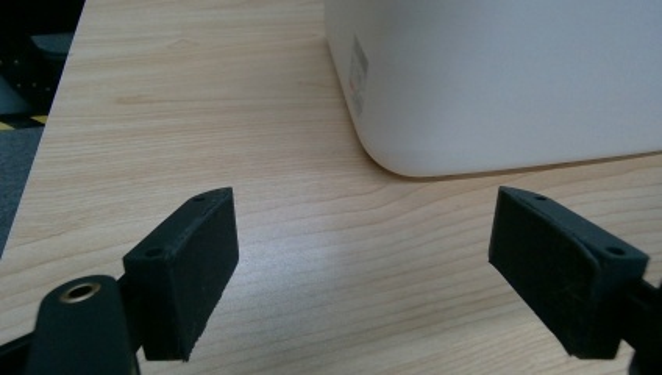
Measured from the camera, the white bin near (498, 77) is 13.0 centimetres away.
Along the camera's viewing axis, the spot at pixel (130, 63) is 23.5 centimetres out.
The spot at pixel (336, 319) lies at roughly 14.9 centimetres from the camera.
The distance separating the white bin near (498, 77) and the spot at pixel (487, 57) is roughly 1.3 centimetres.
